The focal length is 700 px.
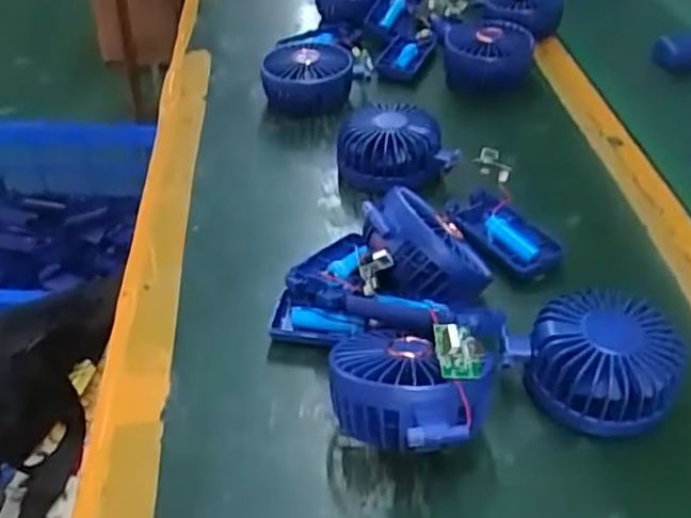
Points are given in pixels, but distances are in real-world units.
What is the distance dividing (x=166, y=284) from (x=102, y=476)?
0.557 ft

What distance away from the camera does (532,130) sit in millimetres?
654

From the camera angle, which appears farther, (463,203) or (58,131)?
(58,131)

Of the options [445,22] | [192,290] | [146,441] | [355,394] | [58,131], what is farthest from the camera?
[58,131]

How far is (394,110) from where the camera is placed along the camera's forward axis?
0.596 m

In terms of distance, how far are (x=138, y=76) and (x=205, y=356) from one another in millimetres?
2251

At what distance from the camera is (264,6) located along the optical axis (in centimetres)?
102.7

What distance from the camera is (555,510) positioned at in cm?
37.1

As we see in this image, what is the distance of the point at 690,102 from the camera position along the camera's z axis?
83.3 cm

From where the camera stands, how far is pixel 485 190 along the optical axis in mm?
562

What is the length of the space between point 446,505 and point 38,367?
1.452 ft

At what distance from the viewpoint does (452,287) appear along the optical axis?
17.53 inches

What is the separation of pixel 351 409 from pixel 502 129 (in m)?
0.394

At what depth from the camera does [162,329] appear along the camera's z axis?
1.575 ft

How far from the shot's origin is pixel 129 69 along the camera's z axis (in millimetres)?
2464

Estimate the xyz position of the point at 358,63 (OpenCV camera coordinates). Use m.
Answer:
(0.014, -0.201, 0.725)

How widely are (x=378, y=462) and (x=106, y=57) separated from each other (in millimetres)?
2434

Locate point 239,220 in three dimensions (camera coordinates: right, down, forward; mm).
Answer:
(-88, -32, 582)

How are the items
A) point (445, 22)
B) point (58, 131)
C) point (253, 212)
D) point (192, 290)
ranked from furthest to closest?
point (58, 131), point (445, 22), point (253, 212), point (192, 290)

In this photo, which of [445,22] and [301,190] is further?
[445,22]

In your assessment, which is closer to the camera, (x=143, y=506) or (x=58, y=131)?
(x=143, y=506)

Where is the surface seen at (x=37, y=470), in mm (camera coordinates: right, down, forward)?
(-289, 199, 662)

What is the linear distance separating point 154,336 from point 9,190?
112.8cm
